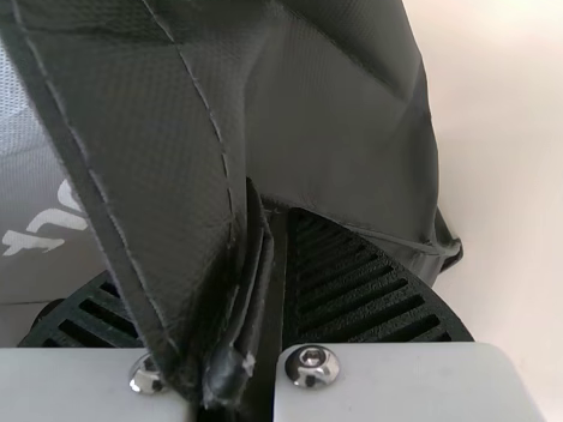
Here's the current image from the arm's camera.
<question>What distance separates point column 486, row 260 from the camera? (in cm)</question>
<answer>36.7 cm</answer>
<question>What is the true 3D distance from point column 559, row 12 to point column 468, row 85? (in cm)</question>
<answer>10.1 cm</answer>
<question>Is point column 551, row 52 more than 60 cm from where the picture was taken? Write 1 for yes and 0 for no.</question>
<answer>0</answer>
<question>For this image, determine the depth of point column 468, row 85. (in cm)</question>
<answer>40.8 cm</answer>
